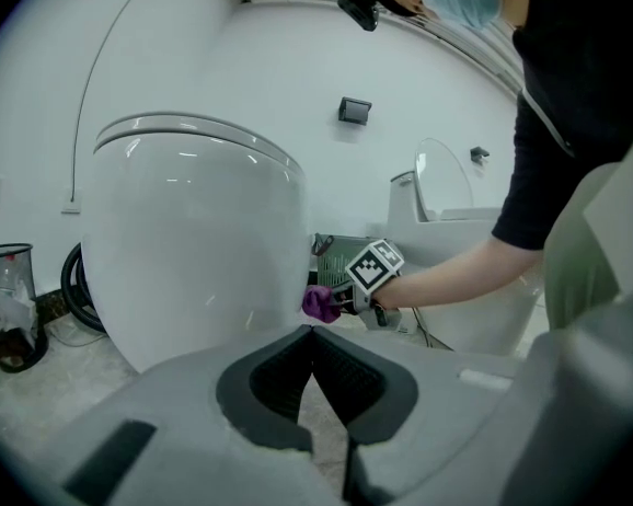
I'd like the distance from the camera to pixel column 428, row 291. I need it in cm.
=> 24.4 centimeters
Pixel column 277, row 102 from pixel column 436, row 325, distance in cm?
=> 136.6 centimeters
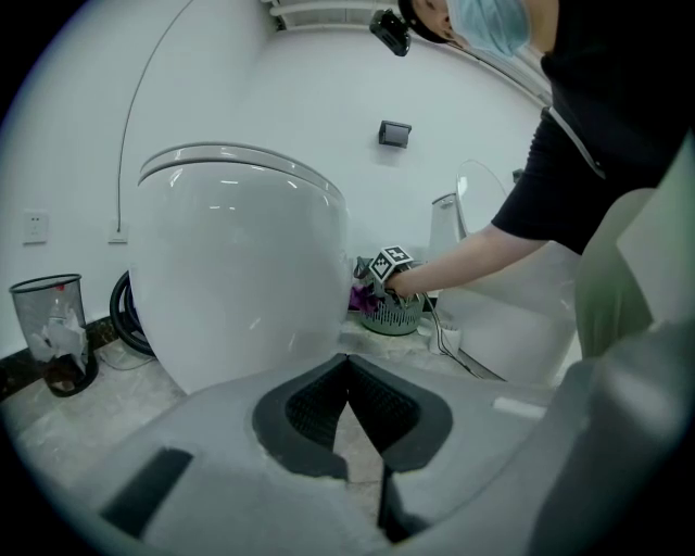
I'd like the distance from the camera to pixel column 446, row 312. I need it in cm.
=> 64.9 centimeters
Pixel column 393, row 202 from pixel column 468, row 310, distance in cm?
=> 67.7 centimeters
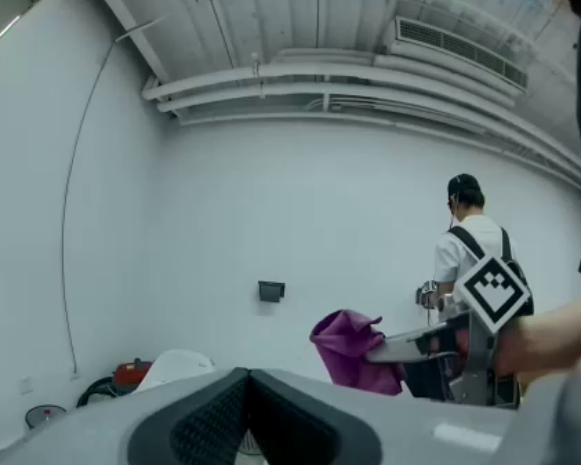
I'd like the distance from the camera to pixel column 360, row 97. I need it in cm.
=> 165.0 centimeters
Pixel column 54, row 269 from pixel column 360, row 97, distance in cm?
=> 245.0 centimeters
